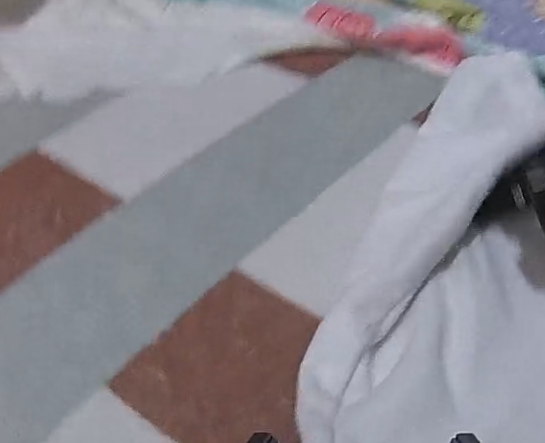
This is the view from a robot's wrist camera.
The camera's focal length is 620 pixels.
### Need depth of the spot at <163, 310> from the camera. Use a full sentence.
Measured from the camera, the spot at <163, 310> is 8.3 inches away.

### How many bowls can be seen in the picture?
There are no bowls in the picture.

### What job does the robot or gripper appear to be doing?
It appears to be handling white cloth, perhaps folding or arranging it, though the exact task isn't clear.

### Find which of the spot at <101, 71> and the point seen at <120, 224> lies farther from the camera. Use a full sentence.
Of the spot at <101, 71> and the point seen at <120, 224>, the more distant from the viewpoint is the spot at <101, 71>.

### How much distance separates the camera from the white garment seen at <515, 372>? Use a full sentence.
The white garment seen at <515, 372> has a depth from the camera of 7.5 inches.

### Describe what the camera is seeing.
The camera looks down at a flat surface patterned with grey, white and reddish-brown blocks. White cloth lies crumpled on the right and more white cloth is at the upper left. Part of a colourful patterned cloth shows along the top edge, and a dark object is partly visible at the right edge.

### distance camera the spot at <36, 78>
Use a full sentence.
The camera sees the spot at <36, 78> at a depth of 13.2 inches.

